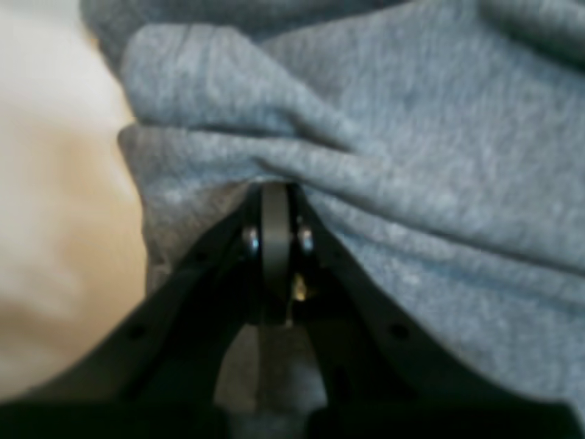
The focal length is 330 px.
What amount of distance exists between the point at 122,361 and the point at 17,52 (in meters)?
0.12

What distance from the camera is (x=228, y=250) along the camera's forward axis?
8.9 cm

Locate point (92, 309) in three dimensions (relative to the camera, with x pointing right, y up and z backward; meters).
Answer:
(-0.073, -0.033, -0.115)

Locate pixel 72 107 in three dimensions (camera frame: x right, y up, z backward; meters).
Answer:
(-0.078, 0.040, -0.112)

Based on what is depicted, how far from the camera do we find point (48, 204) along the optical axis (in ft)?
0.37

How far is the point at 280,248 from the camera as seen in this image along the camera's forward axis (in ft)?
0.31

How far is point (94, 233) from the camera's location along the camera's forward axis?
0.12m

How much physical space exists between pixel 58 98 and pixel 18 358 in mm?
95

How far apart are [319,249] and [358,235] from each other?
0.04 meters

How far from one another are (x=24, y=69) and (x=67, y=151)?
0.03 m

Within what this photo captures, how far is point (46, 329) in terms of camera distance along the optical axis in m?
0.12

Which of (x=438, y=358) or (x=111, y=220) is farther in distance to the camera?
(x=111, y=220)

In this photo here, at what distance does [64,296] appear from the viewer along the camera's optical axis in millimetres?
115

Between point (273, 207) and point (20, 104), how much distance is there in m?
0.10

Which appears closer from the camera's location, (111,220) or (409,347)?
(409,347)

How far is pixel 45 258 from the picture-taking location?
0.12 m

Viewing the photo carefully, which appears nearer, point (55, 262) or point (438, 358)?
point (438, 358)

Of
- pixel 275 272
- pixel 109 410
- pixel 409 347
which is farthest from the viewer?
pixel 275 272

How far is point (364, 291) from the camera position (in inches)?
2.92

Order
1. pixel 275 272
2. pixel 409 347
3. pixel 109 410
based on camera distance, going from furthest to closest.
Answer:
pixel 275 272, pixel 409 347, pixel 109 410

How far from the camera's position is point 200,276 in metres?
0.08

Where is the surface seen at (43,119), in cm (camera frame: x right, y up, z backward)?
(-8.8, 3.5, -11.1)

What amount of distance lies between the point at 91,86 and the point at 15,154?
0.121 feet
